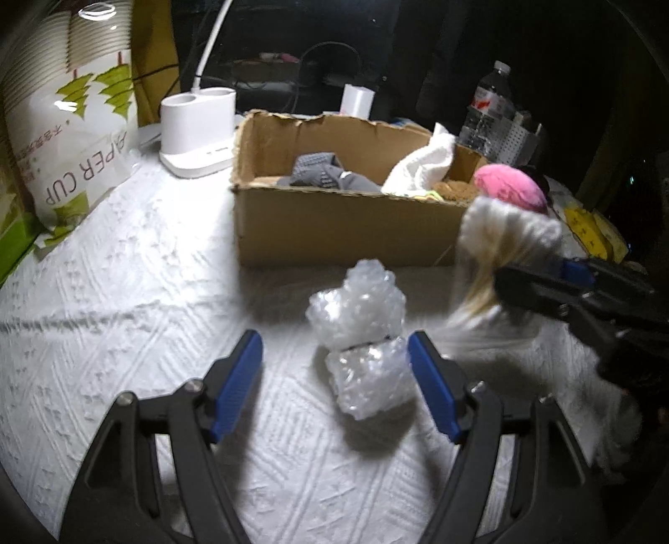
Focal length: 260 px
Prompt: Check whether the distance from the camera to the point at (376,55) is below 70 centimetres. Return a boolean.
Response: True

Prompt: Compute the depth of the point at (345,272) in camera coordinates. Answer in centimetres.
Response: Approximately 17.3 centimetres.

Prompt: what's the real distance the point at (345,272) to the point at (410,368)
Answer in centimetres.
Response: That's roughly 8.2 centimetres.

